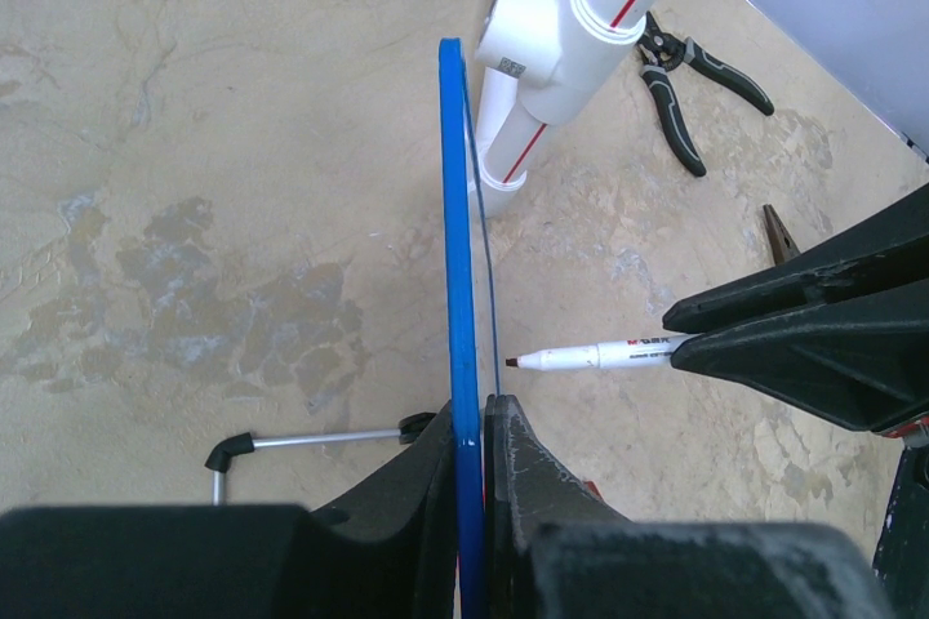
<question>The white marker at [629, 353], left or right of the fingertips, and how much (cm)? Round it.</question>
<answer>5 cm right, roughly.</answer>
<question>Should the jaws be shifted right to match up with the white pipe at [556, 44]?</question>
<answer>yes</answer>
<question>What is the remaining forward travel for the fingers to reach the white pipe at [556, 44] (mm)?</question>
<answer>About 147 mm along the axis.</answer>
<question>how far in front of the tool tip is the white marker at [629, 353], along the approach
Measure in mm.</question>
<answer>37 mm in the pointing direction.</answer>
